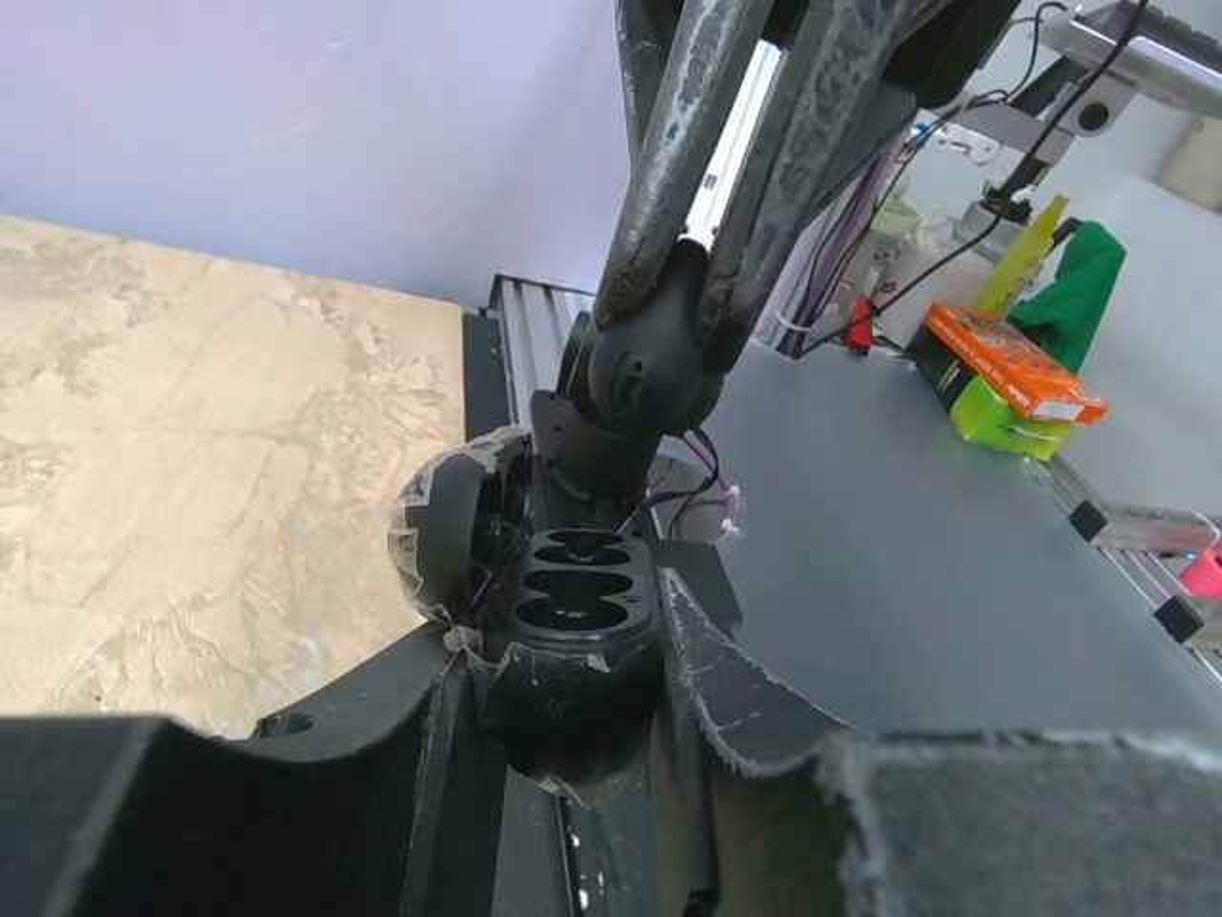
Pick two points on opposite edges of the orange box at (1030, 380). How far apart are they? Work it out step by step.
Real size ~ 19.2 cm
Opposite edges: (936, 306), (1086, 424)
Size in the image = sqrt((1086 - 936)**2 + (424 - 306)**2) = 191 px
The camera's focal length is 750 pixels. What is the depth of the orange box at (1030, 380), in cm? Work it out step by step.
Depth = focal length * real size / size in the image = 750 * 19.2 / 191 = 75.4 cm
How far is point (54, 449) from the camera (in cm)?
39.6
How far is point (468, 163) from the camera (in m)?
0.635
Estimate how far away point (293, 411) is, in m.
0.480
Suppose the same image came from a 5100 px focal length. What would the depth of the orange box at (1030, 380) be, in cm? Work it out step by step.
Depth = focal length * real size / size in the image = 5100 * 19.2 / 191 = 512.7 cm
